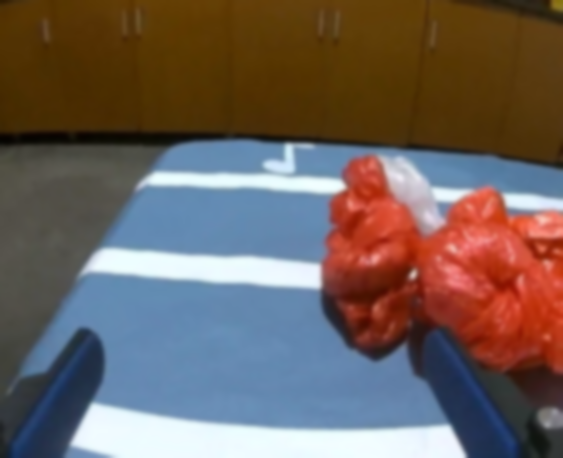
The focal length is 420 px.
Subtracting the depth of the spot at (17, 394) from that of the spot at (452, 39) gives 52.0 inches.
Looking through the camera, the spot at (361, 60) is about 57.5 inches away.
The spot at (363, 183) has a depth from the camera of 10.3 inches.
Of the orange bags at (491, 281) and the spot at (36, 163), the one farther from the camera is the spot at (36, 163).
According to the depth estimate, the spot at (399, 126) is 63.3 inches from the camera.
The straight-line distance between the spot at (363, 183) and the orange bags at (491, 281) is 4.2 inches.
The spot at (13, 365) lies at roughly 28.7 inches from the camera.
